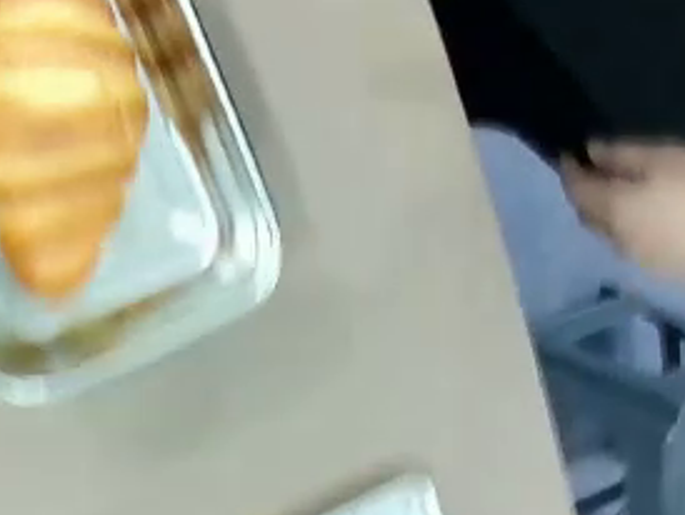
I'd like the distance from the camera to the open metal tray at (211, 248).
38.5 cm.
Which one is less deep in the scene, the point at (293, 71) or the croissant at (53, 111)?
The croissant at (53, 111).
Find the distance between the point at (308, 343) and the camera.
41.5 cm.
